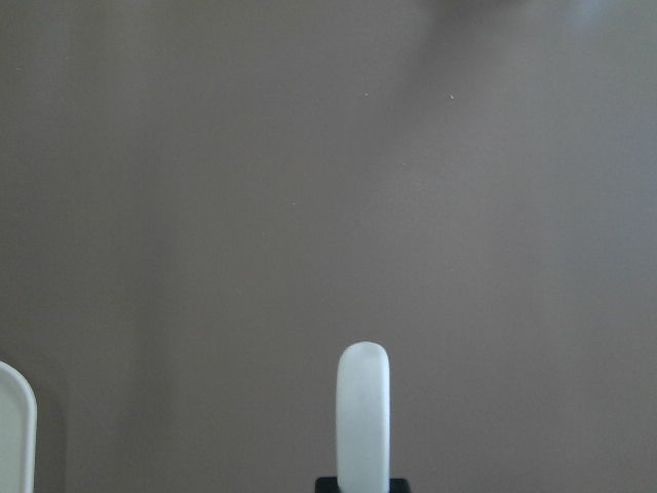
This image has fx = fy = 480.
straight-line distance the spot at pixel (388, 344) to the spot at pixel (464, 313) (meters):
0.062
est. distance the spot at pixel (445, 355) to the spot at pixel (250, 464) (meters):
0.147
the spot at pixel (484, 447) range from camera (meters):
0.323
